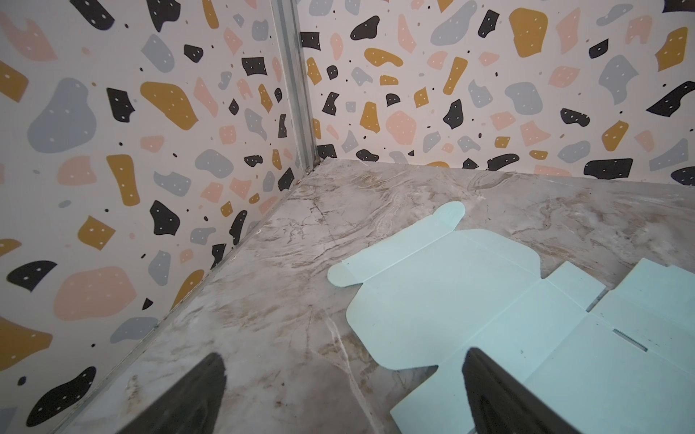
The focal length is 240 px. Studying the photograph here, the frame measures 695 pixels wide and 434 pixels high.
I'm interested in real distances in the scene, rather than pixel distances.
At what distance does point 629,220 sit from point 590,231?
6.0 centimetres

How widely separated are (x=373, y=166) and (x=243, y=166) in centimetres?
23.5

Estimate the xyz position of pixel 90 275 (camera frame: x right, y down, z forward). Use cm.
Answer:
(-24.6, 4.3, 23.7)

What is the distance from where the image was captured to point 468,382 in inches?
3.52

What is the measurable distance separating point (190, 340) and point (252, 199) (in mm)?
247

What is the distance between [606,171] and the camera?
393mm

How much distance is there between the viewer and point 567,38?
1.090 ft

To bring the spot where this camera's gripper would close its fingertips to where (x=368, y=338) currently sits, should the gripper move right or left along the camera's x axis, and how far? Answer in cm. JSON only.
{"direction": "right", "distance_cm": 2.3}

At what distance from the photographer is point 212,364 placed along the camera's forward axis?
3.43 inches

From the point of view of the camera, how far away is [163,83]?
0.28 metres

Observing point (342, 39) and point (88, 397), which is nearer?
point (88, 397)

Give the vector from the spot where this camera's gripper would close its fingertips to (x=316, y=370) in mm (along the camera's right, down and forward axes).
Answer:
(-21, 57, 105)

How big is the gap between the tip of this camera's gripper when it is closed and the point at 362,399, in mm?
111

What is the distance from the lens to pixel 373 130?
49.0cm

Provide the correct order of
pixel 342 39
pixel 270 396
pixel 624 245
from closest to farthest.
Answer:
pixel 270 396 < pixel 624 245 < pixel 342 39

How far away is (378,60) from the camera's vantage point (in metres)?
0.42

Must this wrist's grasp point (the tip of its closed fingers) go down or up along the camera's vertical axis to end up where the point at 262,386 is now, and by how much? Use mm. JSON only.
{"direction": "down", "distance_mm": 66}

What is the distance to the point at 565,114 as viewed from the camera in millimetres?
375

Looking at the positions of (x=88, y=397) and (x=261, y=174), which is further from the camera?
(x=261, y=174)

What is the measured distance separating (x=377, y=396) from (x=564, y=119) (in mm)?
464

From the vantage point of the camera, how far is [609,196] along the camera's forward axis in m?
0.34

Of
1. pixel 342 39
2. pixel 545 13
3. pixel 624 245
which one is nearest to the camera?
pixel 624 245

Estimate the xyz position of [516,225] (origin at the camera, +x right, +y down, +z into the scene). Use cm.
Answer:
(22.1, -0.3, 31.1)

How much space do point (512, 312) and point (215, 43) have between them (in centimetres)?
45.7

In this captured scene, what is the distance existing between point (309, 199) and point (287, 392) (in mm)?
268

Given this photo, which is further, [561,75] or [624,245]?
[561,75]

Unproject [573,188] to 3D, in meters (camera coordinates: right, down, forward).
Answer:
(0.341, -0.055, 0.362)
